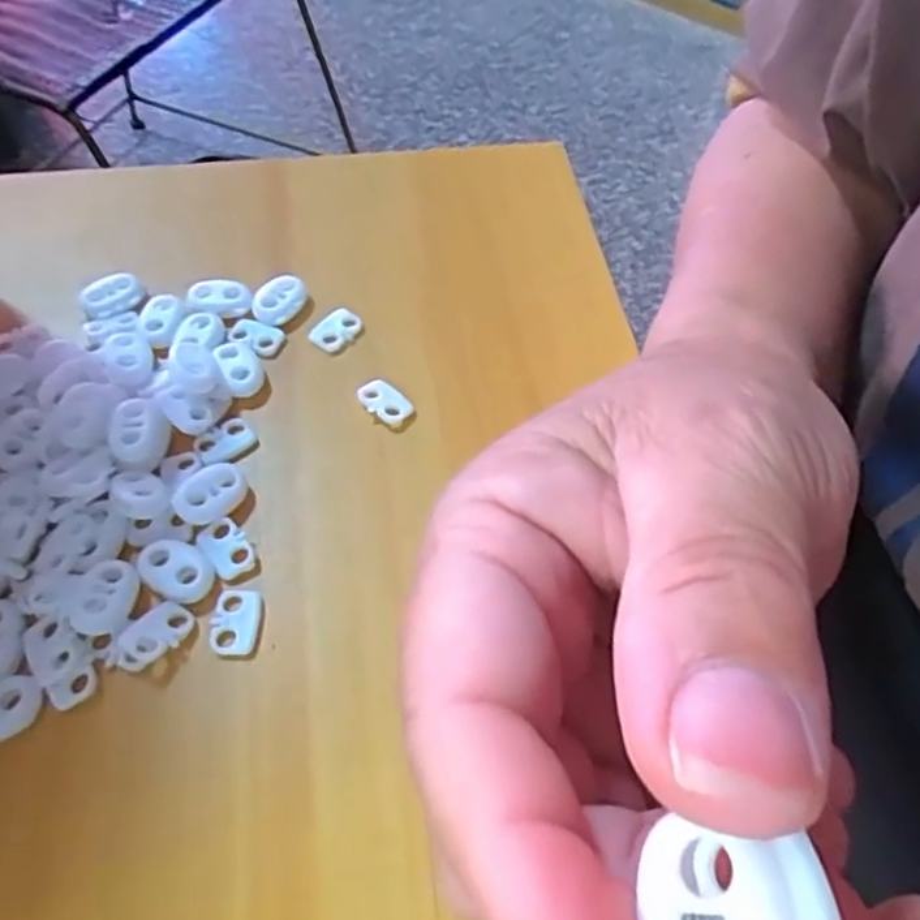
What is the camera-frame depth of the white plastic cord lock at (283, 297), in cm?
28.0
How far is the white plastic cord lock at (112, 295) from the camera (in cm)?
28.1
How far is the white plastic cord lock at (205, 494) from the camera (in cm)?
23.4
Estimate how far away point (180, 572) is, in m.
0.22
